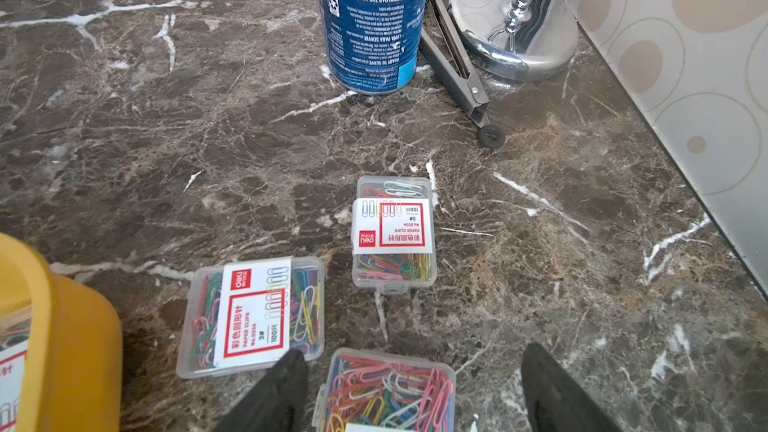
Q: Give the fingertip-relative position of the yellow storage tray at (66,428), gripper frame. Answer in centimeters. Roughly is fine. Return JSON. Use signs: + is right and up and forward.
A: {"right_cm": -13, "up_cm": -4, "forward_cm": 0}
